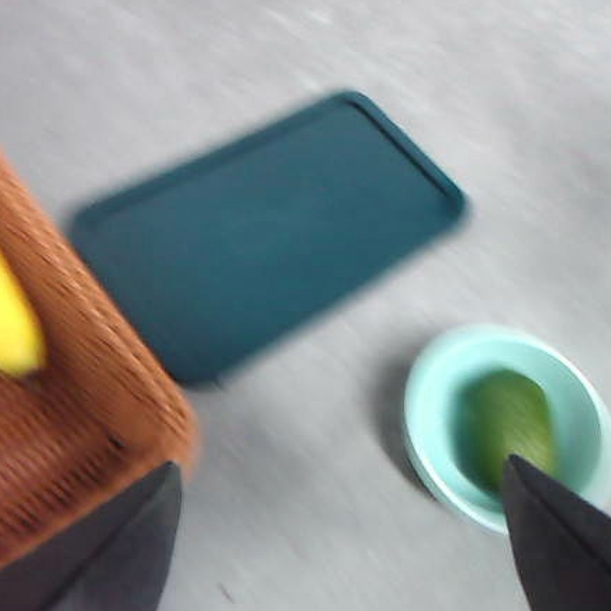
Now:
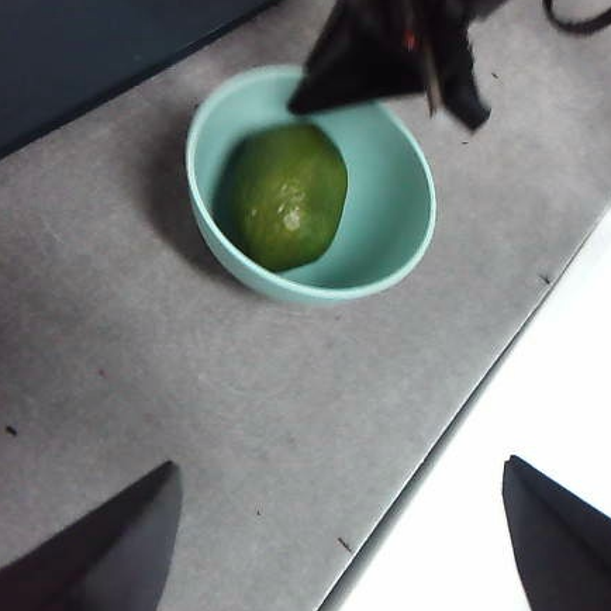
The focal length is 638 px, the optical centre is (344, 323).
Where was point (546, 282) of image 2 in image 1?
out of view
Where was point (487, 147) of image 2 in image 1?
out of view
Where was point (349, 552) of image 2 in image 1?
out of view
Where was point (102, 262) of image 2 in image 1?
[304, 457]
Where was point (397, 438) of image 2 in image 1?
out of view
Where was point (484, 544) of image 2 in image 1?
out of view
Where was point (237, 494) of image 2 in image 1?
out of view
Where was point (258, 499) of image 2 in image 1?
out of view
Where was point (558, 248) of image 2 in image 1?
out of view
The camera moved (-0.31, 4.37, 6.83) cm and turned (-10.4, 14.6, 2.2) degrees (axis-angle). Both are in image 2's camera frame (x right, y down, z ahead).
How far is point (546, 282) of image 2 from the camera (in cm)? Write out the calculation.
Match in image 1: out of view, so can't triangulate
Depth: about 42.3 cm
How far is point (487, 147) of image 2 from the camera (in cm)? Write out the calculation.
Match in image 1: out of view, so can't triangulate
Depth: about 44.2 cm
